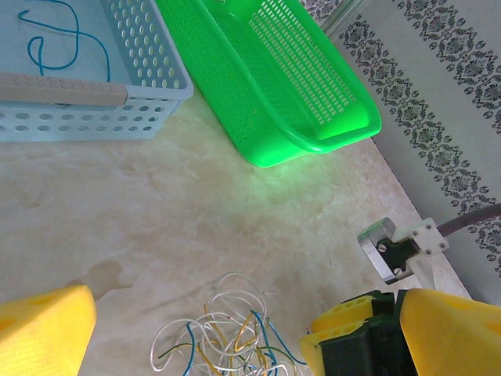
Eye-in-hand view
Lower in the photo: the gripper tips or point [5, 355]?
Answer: Point [5, 355] is lower in the photo.
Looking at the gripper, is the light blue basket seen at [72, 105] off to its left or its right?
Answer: Should be left.
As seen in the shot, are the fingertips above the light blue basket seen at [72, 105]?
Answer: No.
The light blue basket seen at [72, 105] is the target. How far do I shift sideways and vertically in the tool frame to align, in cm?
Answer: It's 13.2 centimeters left and 2.9 centimeters up.
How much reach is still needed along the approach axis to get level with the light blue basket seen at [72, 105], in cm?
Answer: Around 16.4 centimeters to go.
